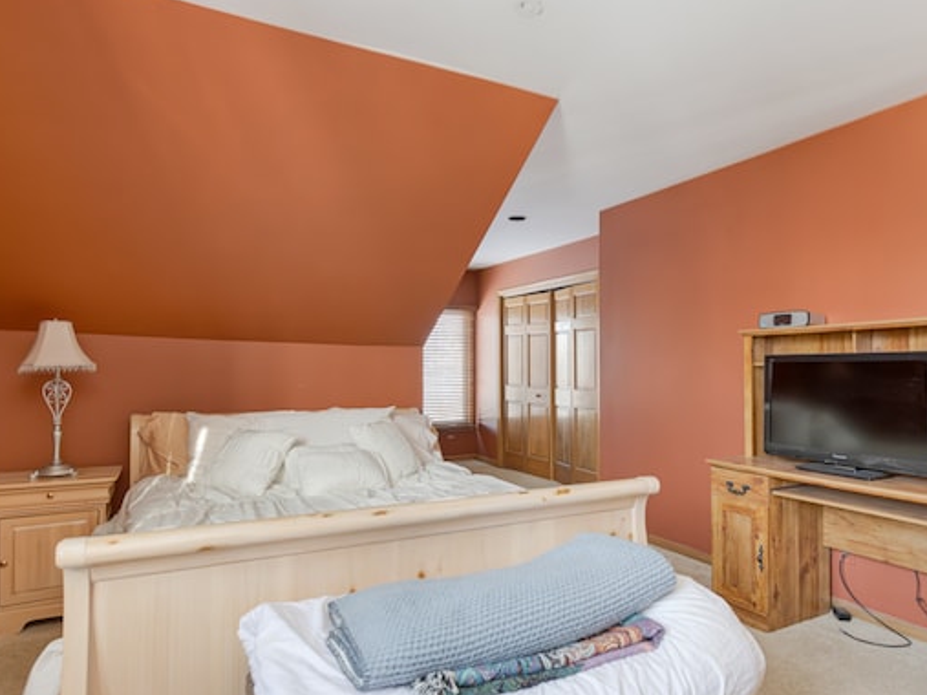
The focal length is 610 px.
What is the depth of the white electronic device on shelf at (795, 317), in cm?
308.6
